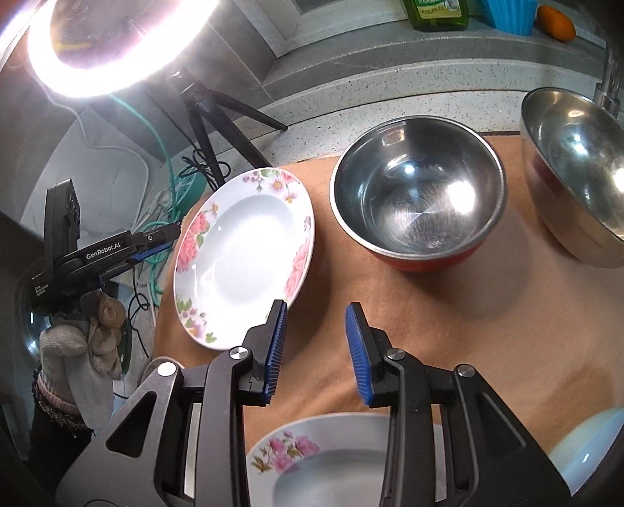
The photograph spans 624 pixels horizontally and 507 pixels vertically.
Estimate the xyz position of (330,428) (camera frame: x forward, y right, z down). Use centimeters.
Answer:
(11.8, 1.1, 11.2)

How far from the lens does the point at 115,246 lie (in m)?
0.147

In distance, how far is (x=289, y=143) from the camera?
1.115 feet

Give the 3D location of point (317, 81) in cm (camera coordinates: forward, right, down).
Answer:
(28.7, 0.6, -23.7)

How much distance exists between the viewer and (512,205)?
0.136 metres

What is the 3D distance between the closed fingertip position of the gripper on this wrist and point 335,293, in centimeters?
5.3

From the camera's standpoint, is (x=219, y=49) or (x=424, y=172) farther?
(x=219, y=49)

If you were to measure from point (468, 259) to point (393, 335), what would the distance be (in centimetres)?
7.4

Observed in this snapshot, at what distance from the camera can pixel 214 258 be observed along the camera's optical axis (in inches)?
9.73

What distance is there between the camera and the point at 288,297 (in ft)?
0.534

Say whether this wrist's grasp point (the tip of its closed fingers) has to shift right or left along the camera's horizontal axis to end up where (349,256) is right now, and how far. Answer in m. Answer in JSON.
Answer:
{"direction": "right", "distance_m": 0.027}

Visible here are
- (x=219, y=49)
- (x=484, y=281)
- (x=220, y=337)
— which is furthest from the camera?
(x=219, y=49)

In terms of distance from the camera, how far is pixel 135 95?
0.962 ft

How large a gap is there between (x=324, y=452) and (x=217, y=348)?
11.4 cm

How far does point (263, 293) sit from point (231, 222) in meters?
0.097

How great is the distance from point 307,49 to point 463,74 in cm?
24.8

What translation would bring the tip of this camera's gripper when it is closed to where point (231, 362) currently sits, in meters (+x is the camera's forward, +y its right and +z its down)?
(-0.059, -0.028, 0.002)

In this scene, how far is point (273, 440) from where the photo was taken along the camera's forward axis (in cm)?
12.8

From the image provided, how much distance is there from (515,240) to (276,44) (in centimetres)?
45.4

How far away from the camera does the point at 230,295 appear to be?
0.723 ft

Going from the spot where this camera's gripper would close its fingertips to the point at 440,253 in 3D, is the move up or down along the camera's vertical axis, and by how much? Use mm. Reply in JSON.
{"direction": "up", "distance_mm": 33}

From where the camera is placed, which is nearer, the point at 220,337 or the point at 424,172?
the point at 424,172

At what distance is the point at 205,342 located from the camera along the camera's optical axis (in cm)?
17.9

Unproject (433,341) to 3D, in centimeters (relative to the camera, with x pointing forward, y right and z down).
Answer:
(13.4, 7.8, 6.1)

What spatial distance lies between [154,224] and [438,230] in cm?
38.2

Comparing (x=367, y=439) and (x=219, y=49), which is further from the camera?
(x=219, y=49)

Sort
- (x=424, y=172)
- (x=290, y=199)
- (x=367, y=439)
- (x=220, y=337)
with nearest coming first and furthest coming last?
(x=367, y=439) < (x=424, y=172) < (x=220, y=337) < (x=290, y=199)
